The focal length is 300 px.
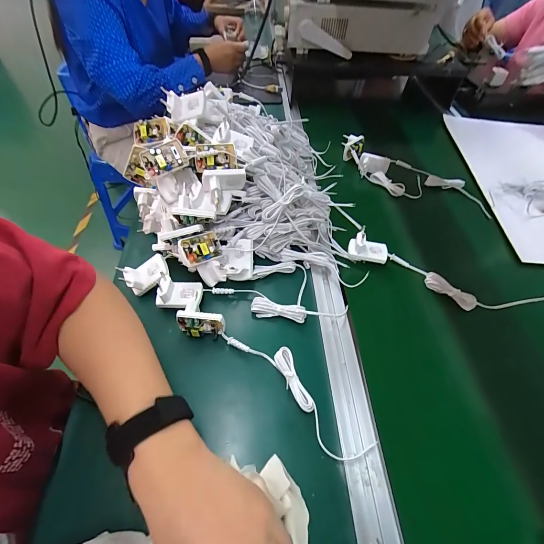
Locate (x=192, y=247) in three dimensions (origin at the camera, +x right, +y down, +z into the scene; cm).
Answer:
(-10.5, -3.3, 40.6)

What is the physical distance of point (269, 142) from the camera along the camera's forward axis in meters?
0.514

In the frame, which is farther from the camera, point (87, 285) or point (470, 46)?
point (470, 46)

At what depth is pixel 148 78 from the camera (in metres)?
0.790

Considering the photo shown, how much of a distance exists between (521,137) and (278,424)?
1.020m

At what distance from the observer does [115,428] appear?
0.240 metres

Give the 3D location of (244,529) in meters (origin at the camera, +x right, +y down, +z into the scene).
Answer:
(-0.019, 0.184, 0.218)

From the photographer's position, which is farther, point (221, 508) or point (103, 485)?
point (103, 485)

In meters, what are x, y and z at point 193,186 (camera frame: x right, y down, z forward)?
(-0.111, -0.121, 0.432)

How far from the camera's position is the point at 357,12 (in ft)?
2.423

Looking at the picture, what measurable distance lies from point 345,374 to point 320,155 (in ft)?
1.519

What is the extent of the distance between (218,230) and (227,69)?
682 millimetres

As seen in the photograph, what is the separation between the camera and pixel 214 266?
1.384ft

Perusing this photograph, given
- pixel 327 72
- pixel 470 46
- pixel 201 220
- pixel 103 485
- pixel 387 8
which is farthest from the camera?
pixel 470 46

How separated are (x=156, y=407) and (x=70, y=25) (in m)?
1.036

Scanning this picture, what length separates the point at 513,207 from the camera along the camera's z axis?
1.965 ft

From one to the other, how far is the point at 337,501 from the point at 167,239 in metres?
0.371

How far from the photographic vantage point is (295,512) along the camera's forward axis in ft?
0.915

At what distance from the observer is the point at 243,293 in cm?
44.4

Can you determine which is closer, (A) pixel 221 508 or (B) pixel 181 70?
(A) pixel 221 508

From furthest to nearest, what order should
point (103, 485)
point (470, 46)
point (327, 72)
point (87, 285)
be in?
1. point (470, 46)
2. point (327, 72)
3. point (103, 485)
4. point (87, 285)

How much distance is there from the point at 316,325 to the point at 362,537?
0.214m

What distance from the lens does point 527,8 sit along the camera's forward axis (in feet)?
3.288
